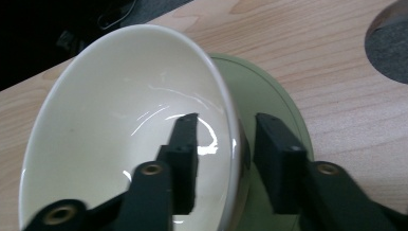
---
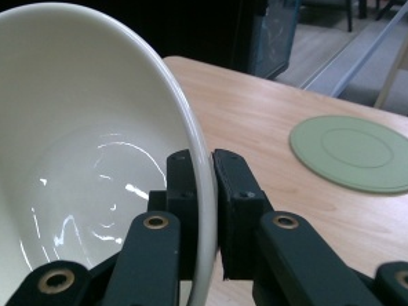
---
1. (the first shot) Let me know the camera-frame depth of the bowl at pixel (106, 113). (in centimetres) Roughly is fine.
14
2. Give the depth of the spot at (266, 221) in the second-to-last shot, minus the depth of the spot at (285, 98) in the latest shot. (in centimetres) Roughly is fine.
-39
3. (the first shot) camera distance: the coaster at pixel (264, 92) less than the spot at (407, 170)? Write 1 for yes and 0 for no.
0
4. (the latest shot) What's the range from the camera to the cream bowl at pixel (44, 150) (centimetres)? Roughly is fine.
17
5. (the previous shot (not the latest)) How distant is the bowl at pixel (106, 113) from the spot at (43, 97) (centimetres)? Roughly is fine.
18
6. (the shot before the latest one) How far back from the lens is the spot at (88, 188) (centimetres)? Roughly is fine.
13
